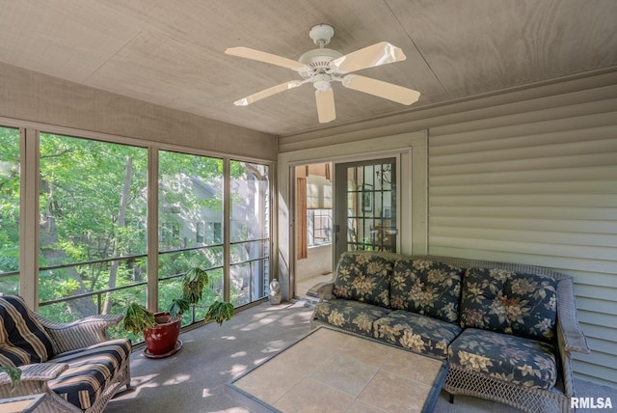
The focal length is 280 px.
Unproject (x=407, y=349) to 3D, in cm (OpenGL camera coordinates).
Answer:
(73, -106, -209)

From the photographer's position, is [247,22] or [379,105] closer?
[247,22]

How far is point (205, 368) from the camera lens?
265 centimetres

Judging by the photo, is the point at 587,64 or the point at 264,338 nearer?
the point at 587,64

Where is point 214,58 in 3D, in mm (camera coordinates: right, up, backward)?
(-726, 1143, -2176)

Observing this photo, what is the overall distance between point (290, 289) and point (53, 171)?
3.31 m

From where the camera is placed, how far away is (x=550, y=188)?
2.58 metres

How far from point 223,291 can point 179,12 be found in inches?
131

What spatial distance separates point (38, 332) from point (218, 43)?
242 centimetres

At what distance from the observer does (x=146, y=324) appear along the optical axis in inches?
100

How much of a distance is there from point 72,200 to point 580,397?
4.69 m

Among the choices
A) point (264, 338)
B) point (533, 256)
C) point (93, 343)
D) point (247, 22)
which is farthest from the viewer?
point (264, 338)

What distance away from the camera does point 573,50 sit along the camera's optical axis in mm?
2094

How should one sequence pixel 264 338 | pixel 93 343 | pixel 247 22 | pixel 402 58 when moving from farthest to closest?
pixel 264 338 → pixel 93 343 → pixel 247 22 → pixel 402 58

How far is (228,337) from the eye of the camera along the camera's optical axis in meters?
3.28

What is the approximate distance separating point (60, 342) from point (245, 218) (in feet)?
8.29

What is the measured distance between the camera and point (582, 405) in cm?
215

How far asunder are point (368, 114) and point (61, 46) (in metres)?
2.98

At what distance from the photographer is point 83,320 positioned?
2.25 metres

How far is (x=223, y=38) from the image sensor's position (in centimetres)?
191

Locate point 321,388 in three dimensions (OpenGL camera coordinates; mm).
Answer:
(72, -1012, -1568)

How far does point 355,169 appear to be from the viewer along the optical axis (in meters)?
3.93
